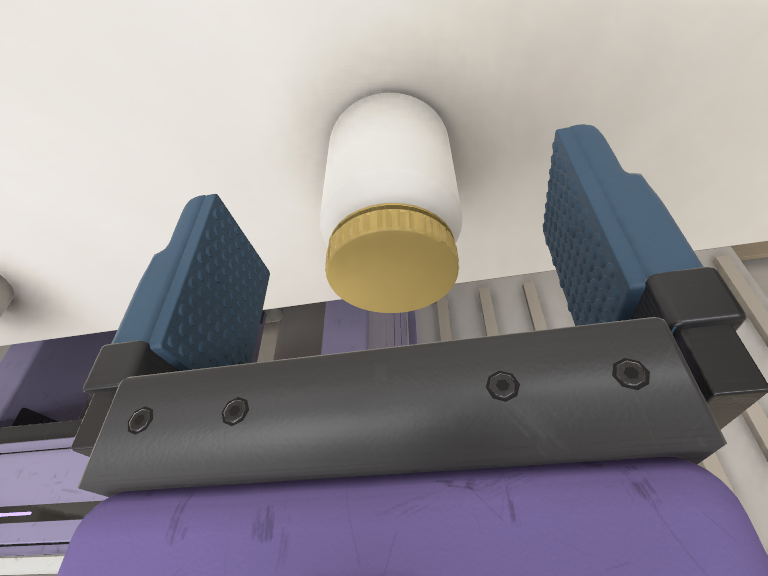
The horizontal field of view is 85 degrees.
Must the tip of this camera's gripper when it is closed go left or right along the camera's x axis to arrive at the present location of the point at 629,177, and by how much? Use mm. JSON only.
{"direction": "right", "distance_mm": 52}

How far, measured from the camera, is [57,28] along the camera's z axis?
196mm

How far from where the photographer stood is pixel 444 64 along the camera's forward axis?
0.689ft

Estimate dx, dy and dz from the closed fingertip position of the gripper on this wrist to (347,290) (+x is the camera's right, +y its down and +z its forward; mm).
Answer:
(-18, 25, 65)

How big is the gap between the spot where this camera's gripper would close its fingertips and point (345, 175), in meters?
0.065

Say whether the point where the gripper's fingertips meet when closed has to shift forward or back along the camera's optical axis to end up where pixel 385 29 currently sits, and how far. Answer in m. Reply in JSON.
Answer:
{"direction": "forward", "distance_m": 0.068}

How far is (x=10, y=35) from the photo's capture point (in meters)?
0.198

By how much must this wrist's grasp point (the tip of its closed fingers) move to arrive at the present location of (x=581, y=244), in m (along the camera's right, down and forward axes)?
(0.046, 0.013, -0.030)

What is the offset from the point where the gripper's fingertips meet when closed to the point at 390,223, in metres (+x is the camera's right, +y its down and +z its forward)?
(0.001, -0.002, 0.036)

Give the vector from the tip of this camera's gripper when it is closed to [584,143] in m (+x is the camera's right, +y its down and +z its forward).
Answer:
(0.047, -0.011, -0.029)

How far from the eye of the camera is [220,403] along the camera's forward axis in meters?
0.070

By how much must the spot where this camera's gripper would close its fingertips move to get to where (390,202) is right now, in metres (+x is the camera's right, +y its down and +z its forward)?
(0.001, -0.013, 0.047)

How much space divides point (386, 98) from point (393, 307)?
10.7 cm

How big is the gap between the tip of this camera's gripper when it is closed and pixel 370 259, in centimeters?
4.9

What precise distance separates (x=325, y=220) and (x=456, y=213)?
0.200 ft

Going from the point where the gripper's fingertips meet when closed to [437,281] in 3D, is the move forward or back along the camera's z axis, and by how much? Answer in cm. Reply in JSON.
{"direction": "forward", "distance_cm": 6.0}

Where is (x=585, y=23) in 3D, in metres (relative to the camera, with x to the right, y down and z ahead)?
(0.095, -0.125, 0.196)

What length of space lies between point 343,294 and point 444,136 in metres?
0.100

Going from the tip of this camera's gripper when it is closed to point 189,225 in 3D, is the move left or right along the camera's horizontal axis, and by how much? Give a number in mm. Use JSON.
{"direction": "left", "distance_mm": 55}

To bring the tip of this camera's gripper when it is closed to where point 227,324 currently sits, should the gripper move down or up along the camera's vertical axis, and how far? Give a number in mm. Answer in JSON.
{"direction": "down", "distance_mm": 34}
